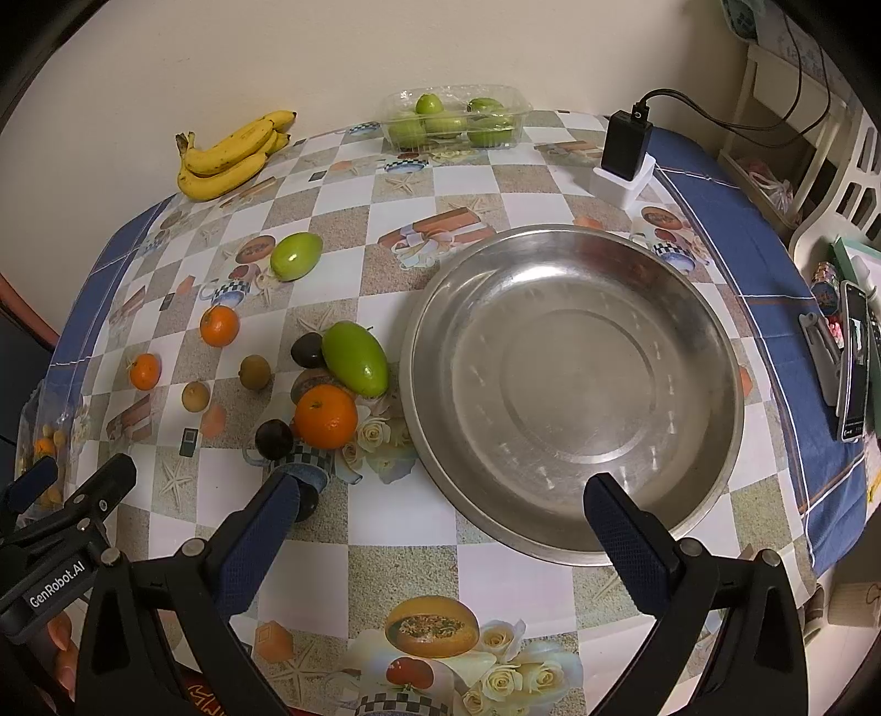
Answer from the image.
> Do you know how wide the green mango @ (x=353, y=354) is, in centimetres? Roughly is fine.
3 cm
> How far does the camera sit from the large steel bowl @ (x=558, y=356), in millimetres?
223 mm
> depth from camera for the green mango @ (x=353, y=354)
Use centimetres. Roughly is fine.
21 cm
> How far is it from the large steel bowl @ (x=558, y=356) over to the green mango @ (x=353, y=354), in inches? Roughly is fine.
5 in
